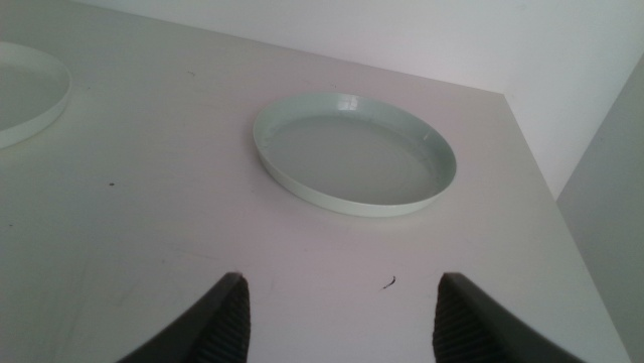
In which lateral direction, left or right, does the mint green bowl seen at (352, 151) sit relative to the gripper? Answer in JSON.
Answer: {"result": "right"}
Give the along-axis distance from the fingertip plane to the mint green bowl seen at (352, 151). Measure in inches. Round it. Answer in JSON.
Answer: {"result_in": 12}
